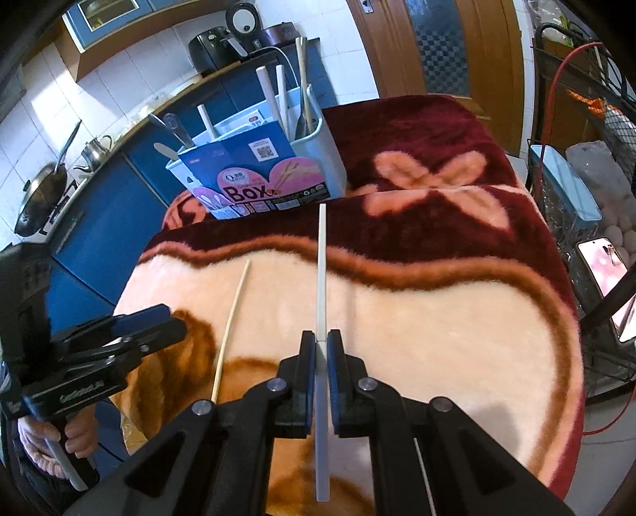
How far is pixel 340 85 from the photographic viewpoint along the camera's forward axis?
1183 millimetres

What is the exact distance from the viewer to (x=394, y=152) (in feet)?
0.859

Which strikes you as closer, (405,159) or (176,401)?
(176,401)

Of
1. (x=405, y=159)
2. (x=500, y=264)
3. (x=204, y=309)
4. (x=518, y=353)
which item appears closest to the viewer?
(x=518, y=353)

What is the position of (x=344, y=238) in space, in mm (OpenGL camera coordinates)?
(22, 33, -212)

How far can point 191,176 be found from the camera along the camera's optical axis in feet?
0.789

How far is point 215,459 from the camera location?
0.052 meters

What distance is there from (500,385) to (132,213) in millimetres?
888

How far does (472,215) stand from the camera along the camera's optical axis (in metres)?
0.178

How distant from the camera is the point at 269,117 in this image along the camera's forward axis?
22.3 centimetres

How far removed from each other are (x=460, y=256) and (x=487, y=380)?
0.309 ft

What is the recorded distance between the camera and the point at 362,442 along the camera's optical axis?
0.121 meters

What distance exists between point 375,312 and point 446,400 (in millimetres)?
103

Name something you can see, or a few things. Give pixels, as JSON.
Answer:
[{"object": "wok", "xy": [40, 195]}, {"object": "wooden door", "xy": [437, 44]}, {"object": "white chopstick", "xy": [321, 278]}, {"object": "phone", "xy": [610, 283]}]

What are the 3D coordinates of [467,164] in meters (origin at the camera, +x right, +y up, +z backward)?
(0.171, 0.128, -0.222)

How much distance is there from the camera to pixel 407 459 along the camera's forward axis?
0.146 ft

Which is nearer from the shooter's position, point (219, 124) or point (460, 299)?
point (460, 299)

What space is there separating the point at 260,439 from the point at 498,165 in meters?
0.322
